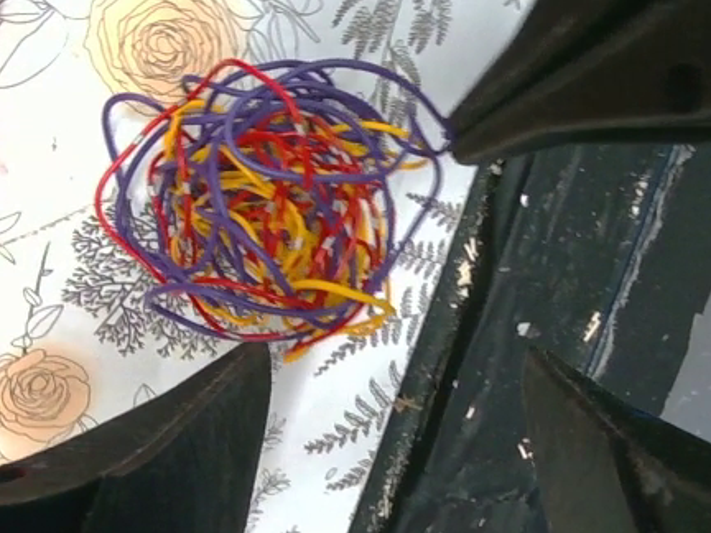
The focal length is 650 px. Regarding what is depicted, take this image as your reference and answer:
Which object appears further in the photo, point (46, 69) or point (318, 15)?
point (318, 15)

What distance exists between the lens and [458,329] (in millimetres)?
252

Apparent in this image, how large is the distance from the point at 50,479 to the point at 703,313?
29.1cm

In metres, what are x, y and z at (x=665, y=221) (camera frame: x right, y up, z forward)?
(0.131, 0.019, 0.264)

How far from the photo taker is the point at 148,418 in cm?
9.9

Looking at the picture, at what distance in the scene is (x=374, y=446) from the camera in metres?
0.24

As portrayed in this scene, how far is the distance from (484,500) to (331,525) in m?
0.07

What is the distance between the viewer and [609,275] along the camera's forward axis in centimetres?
26.3

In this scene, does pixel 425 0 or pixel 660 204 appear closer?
pixel 425 0

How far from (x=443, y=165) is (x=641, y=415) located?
0.14 meters

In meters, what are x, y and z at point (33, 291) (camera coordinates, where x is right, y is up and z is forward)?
(-0.088, -0.007, 0.183)

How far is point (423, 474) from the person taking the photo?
0.850 feet

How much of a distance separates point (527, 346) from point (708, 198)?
0.343 ft

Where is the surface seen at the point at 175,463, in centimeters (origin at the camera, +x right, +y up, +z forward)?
(-2.5, -2.8, 9.2)

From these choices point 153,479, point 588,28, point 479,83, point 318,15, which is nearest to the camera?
point 153,479

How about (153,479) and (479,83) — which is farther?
(479,83)

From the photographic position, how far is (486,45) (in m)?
0.21

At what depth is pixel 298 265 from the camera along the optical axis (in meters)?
0.18

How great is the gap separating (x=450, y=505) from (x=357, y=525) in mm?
40

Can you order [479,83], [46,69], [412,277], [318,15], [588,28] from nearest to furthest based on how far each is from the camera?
1. [588,28]
2. [479,83]
3. [46,69]
4. [318,15]
5. [412,277]

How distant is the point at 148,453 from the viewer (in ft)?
0.28

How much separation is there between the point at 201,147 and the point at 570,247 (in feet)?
0.49

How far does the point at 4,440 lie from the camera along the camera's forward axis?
0.626 ft
